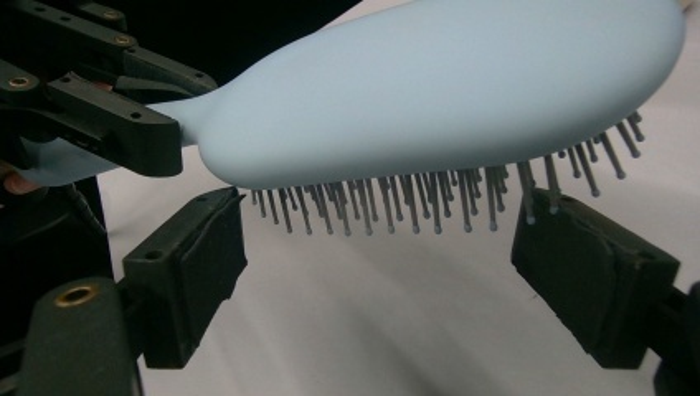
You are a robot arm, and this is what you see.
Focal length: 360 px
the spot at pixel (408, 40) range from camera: 3.0 inches
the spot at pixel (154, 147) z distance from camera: 4.4 inches
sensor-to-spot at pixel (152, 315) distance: 2.5 inches
